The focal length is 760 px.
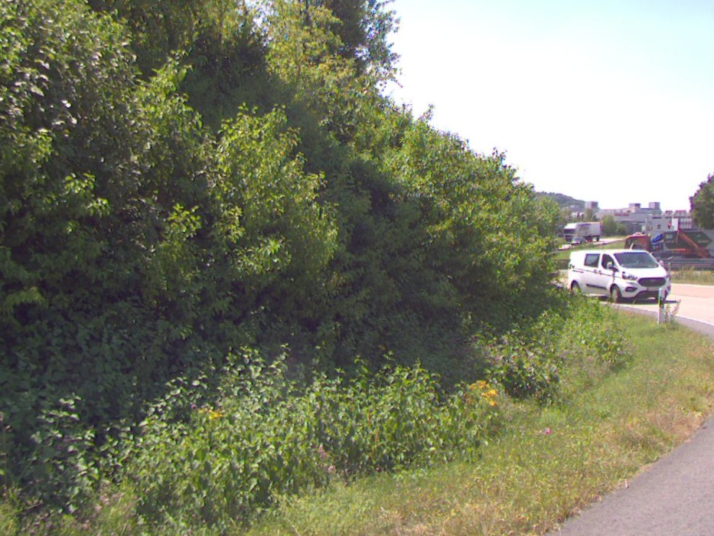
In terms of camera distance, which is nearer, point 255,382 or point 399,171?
point 255,382

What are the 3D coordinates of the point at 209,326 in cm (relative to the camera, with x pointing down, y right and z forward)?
(59, -155, 779)

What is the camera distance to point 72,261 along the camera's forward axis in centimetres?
637

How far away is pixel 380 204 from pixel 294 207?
4.08m

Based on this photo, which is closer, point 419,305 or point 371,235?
point 371,235

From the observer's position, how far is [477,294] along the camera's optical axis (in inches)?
522

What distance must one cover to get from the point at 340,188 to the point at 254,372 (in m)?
4.14

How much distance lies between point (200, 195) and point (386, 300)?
12.2 ft

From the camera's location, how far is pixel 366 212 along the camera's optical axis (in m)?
12.6

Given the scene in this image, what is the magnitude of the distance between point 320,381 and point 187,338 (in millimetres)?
1416

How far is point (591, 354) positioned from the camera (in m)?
12.9

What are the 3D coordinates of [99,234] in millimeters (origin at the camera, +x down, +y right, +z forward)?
(-318, -2583, 7358)

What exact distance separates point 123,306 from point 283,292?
87.0 inches

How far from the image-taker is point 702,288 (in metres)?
34.7

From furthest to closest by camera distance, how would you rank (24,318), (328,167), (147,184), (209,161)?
(328,167)
(209,161)
(147,184)
(24,318)

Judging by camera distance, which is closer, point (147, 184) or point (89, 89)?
point (89, 89)

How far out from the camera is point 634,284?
29854 millimetres

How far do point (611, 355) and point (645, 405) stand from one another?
457 centimetres

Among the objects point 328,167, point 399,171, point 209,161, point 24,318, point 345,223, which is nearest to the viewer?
point 24,318

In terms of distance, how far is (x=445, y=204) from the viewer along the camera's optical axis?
12.5 m

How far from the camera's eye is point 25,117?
6631mm

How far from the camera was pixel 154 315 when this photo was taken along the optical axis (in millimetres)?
8137

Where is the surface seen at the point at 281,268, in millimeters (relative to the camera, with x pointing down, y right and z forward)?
(1, -869, 8555)
